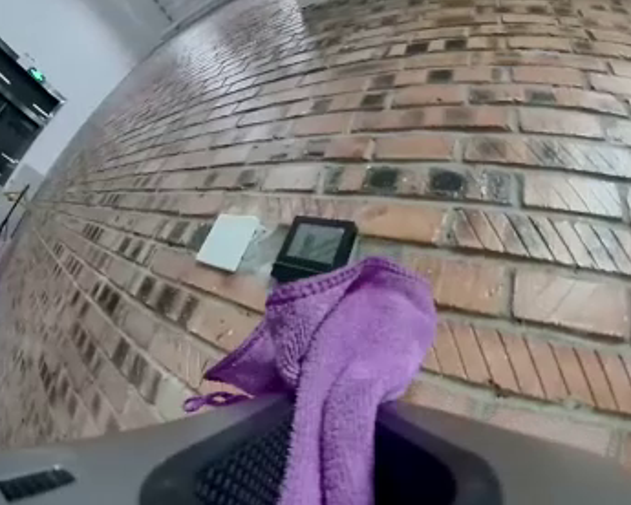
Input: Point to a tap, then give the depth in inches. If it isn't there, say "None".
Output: None
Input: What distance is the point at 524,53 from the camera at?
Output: 13.3in.
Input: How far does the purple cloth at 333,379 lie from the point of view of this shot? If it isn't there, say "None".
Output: 3.6in.
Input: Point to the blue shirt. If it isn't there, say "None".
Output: None
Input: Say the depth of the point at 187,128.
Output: 30.0in.
